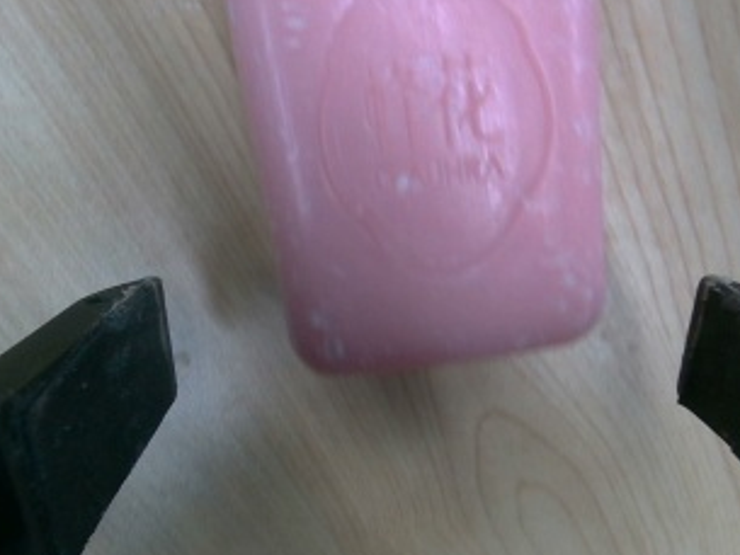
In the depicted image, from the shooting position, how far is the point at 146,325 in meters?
0.08

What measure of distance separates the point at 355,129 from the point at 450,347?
0.108 feet

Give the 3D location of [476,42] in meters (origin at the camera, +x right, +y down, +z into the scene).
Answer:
(0.014, -0.030, 0.066)

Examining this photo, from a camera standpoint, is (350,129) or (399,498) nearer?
(350,129)

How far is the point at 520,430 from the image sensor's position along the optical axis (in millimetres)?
116

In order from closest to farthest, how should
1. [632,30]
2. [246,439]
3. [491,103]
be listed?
[491,103] → [632,30] → [246,439]

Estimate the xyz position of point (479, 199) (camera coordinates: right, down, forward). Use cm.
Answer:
(1.5, -1.0, 7.1)

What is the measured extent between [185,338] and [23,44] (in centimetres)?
6.0

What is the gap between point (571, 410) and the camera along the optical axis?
0.377 ft

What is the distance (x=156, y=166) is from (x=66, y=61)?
0.075 feet

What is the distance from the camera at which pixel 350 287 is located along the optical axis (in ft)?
0.24

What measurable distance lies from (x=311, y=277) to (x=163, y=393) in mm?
36

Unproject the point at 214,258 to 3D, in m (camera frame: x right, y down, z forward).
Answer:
(-0.030, -0.004, 0.105)

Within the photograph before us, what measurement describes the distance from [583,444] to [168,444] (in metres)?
0.09

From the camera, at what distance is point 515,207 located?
7.1 cm

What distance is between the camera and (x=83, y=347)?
68mm

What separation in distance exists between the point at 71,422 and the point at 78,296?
49 mm

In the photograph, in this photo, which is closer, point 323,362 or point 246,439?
point 323,362

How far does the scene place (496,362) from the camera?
11.1cm

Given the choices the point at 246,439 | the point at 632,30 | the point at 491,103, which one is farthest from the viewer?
the point at 246,439

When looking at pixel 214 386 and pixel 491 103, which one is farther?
pixel 214 386

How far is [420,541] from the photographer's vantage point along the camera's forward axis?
124 mm

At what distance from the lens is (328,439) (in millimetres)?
116
